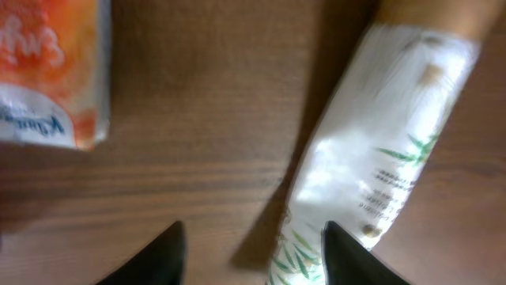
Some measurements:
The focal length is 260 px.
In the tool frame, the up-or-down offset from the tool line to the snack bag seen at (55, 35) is 68 mm up.
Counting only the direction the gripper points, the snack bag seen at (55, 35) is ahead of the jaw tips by 25 mm.
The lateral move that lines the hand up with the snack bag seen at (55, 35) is 69 mm left.
